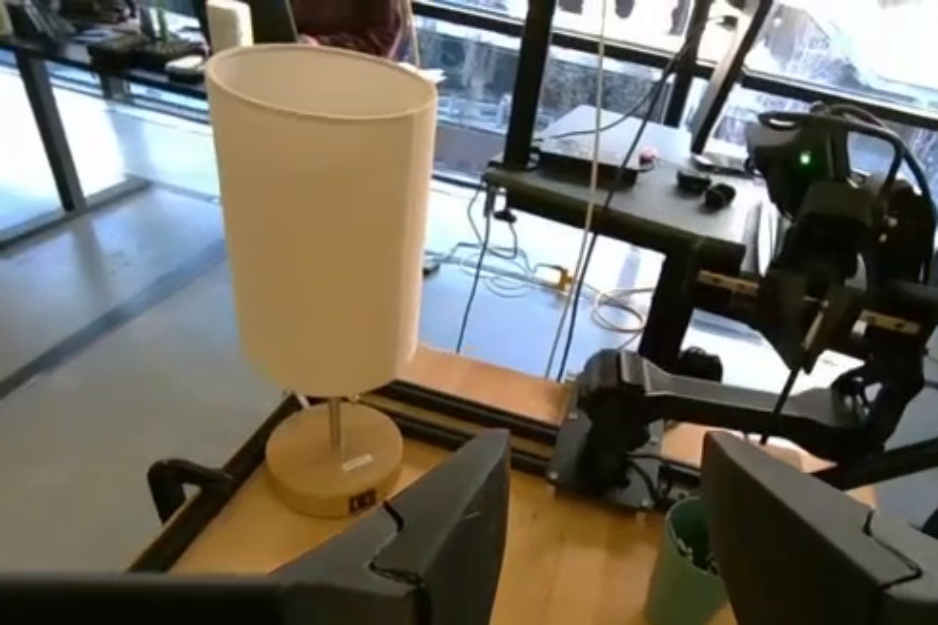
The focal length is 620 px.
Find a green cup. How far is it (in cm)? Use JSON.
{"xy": [687, 597], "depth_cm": 53.2}
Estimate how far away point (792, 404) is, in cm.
65.2
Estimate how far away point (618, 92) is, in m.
3.107
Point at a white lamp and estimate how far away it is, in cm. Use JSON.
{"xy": [326, 212], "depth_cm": 42.4}
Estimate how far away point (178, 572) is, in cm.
54.8
